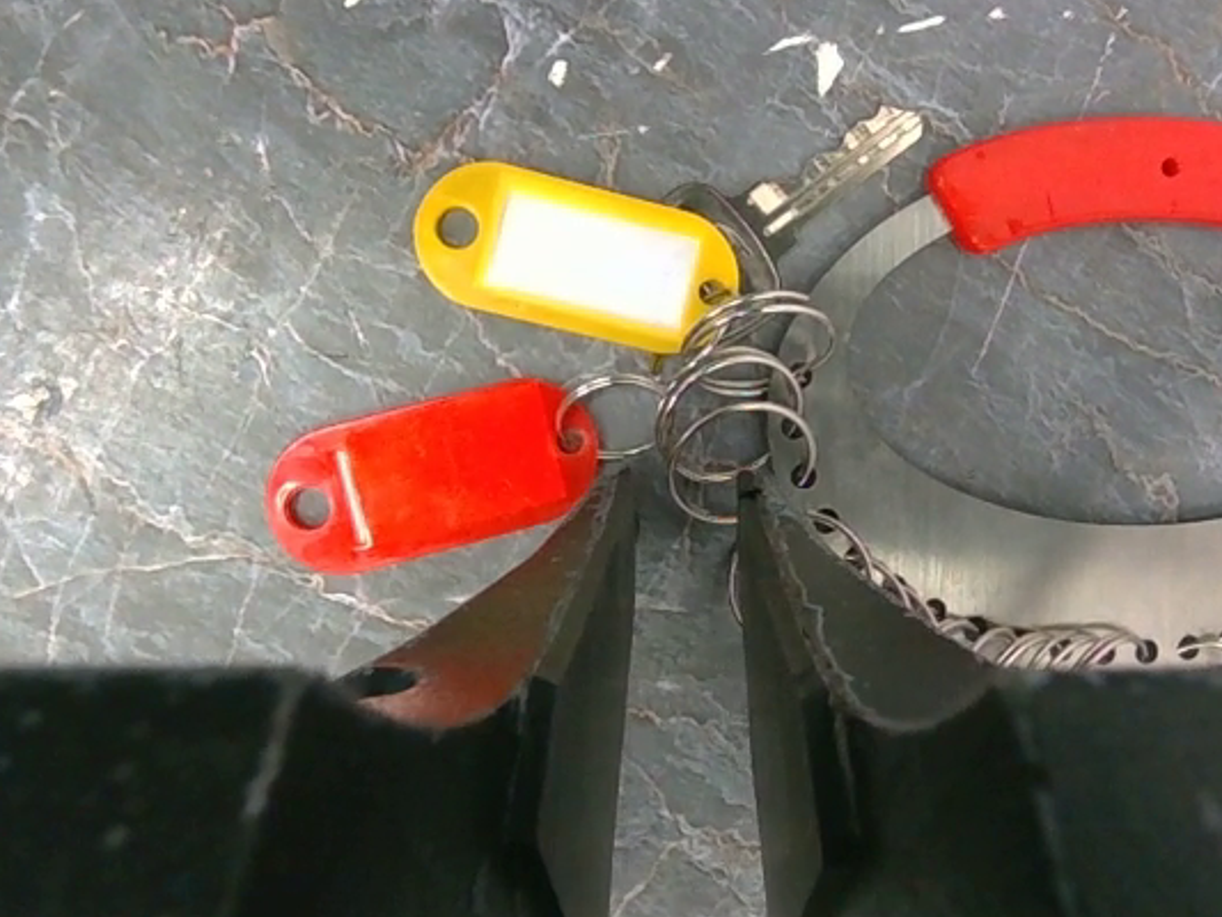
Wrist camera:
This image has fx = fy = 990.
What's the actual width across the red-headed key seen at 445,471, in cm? 2 centimetres
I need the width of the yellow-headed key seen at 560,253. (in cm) 2 centimetres
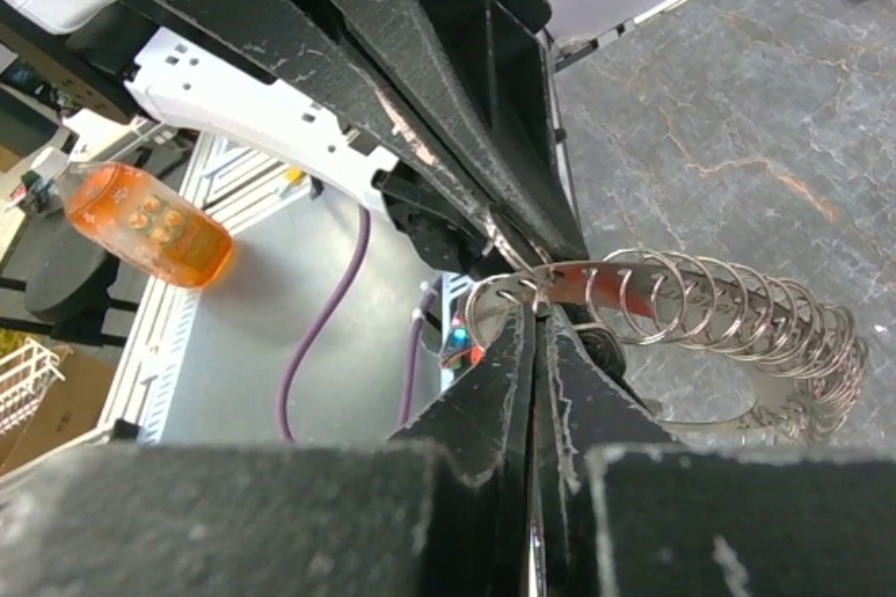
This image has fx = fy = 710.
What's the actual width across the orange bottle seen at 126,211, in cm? 8 centimetres
